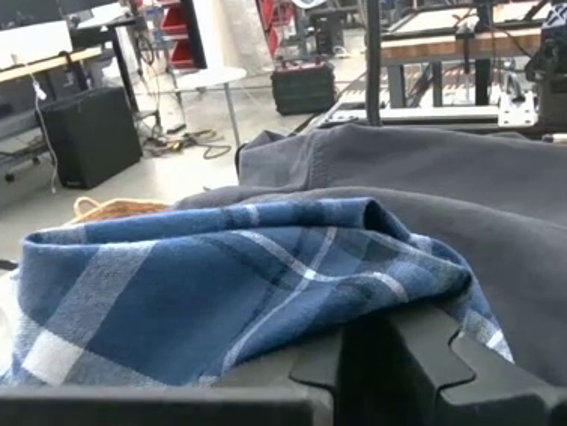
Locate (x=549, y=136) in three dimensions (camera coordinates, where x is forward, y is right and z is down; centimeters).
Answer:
(68.8, 39.1, -11.3)

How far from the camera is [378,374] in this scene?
85 millimetres

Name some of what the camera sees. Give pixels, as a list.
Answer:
- plaid shirt [236, 279]

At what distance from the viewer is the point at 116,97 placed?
11.567 ft

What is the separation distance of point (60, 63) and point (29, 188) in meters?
0.906

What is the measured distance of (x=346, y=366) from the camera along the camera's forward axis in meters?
0.081

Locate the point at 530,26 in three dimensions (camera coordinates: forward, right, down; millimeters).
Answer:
(1462, 773, -584)

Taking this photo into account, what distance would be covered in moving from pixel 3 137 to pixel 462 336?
376.9cm

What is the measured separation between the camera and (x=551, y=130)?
2.274 ft

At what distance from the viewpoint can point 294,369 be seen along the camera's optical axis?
0.208 ft

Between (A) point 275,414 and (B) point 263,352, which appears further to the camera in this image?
(B) point 263,352

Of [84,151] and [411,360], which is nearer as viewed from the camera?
[411,360]

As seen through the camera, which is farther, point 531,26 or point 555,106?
point 531,26

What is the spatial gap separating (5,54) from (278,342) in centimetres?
384.3

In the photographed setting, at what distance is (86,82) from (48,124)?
52.1 centimetres

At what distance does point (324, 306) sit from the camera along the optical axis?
0.076m

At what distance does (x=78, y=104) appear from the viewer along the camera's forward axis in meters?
3.308

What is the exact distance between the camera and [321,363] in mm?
65
